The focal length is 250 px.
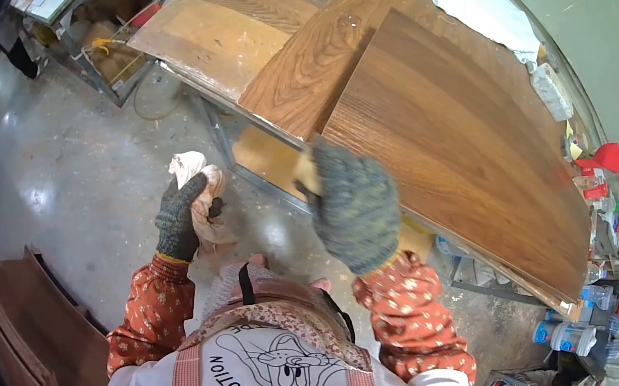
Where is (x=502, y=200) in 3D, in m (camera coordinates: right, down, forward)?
(0.326, 0.013, 0.336)

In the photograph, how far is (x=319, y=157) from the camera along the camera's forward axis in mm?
222

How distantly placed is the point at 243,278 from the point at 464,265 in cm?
153.1

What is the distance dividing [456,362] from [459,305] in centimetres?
159.3

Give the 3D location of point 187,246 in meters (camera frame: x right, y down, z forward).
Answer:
(-0.171, 0.073, 0.314)

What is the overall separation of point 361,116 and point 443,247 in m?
1.317

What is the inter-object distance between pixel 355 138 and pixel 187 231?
253 mm

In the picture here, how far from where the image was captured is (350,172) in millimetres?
222

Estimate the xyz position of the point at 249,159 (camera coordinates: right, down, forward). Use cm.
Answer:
(-29.5, -16.3, 120.8)

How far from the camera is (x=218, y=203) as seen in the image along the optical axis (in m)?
0.367

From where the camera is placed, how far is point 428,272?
10.63 inches

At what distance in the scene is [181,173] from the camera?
33.4 centimetres

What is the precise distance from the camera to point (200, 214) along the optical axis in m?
0.339

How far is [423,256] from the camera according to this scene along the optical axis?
137.3 centimetres

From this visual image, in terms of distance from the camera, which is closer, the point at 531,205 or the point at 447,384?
the point at 447,384

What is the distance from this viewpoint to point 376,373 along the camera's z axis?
0.655 feet

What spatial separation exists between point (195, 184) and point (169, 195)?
4.7 cm

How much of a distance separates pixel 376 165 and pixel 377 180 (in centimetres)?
1.6

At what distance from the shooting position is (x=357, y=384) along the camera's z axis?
176 mm
